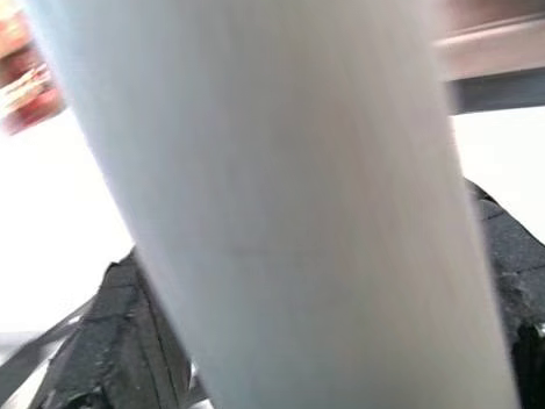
The surface at (328, 363) is how far from the camera in inches?
Roughly 2.2 inches from the viewpoint.

The surface at (320, 107) is how far from the camera in inches?
Roughly 1.9 inches from the viewpoint.

The surface at (117, 266) is how far from the camera in inches?
Roughly 3.1 inches from the viewpoint.

The surface at (135, 330) is how far from the camera in inches?
Roughly 2.6 inches from the viewpoint.

